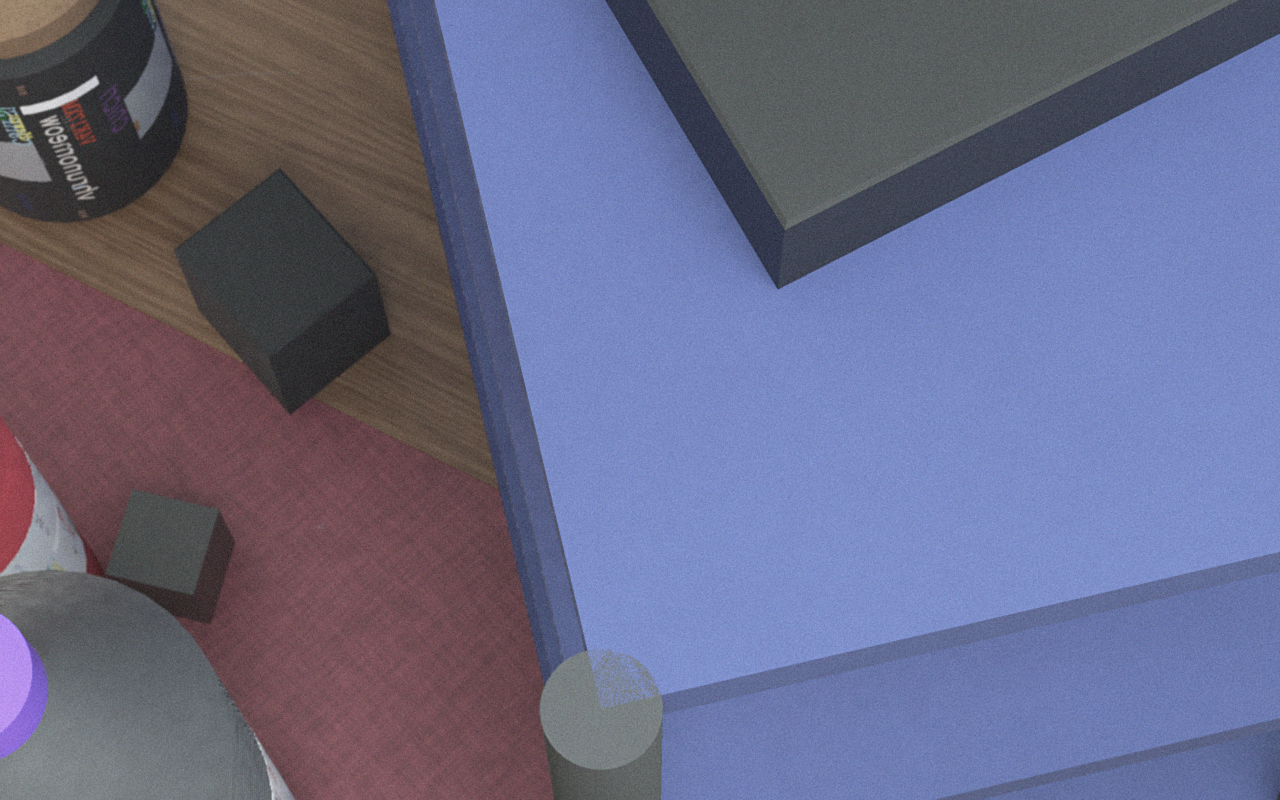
pixel [79, 503] depth estimate (m):
0.91
pixel [1067, 149] depth estimate (m):
0.45
more remote of pixel [561, 281] and the block at pixel [284, 290]:
block at pixel [284, 290]
straight-line distance the block at pixel [284, 290] to pixel [775, 731] (m):
0.35
distance camera to pixel [775, 731] (m):
0.57
closer: pixel [58, 479] or pixel [646, 190]:
pixel [646, 190]
estimated depth of pixel [17, 36] (m):
0.82
spatial distance pixel [1067, 149] to pixel [58, 479] (m):
0.53
